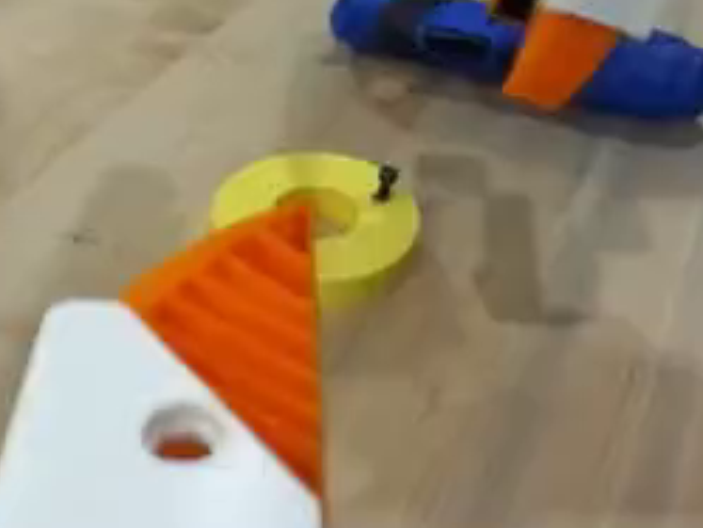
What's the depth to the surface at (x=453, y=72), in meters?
0.559 meters
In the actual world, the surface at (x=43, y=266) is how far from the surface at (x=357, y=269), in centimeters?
13.0 centimeters
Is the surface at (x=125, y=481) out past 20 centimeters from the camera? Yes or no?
No
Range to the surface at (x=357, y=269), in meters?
0.409 meters
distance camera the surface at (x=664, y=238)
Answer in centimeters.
46.0 centimeters
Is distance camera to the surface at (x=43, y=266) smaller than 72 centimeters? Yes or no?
Yes
